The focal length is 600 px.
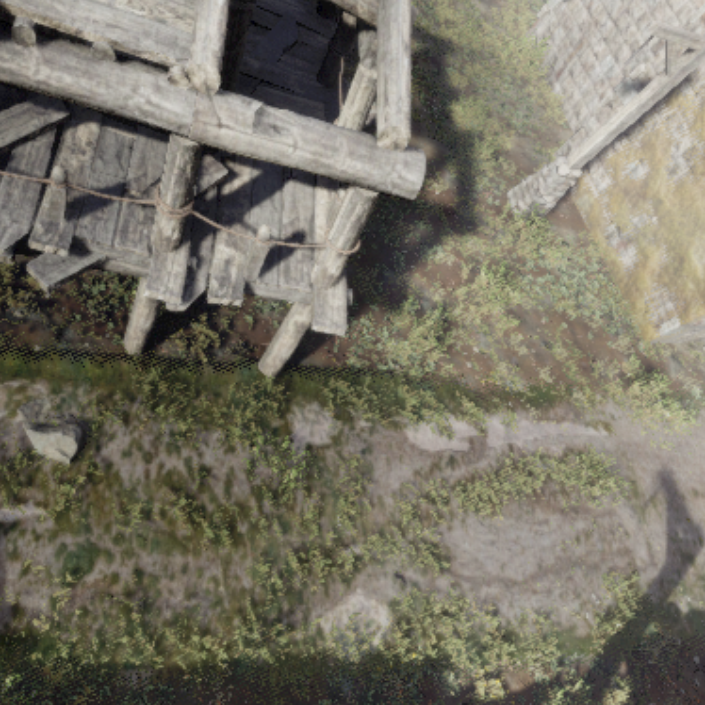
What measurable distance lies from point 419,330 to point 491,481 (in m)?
3.30

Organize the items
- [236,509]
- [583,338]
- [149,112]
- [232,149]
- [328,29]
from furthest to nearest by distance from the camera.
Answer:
[583,338] → [328,29] → [236,509] → [232,149] → [149,112]

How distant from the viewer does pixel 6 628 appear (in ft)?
24.4

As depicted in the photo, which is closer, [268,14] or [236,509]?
[236,509]

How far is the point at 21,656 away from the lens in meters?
7.44

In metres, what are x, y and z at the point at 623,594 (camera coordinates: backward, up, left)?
(-11.81, -4.32, -4.70)

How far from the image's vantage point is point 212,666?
27.9 ft

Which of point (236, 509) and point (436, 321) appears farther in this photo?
point (436, 321)

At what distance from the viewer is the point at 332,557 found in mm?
9939

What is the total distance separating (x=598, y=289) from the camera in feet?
52.3

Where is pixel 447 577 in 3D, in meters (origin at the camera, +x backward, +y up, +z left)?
(-10.65, -3.79, -1.51)

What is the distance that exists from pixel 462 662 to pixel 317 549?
3008 mm

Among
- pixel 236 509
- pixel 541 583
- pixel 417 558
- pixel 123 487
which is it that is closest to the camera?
pixel 123 487

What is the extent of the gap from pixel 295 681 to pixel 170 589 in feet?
7.35

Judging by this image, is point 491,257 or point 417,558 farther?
point 491,257

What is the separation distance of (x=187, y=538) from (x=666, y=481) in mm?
10062

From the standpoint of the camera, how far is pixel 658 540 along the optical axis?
13.0m

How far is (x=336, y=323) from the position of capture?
883 cm

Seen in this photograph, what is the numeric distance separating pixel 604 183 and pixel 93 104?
13918 millimetres

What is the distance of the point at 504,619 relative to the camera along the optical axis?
10816 millimetres

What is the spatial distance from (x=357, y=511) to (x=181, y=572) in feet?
9.99

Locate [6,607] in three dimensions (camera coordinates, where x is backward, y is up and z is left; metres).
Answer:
(-7.52, -3.43, 4.64)

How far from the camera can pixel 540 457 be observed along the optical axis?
12668 millimetres
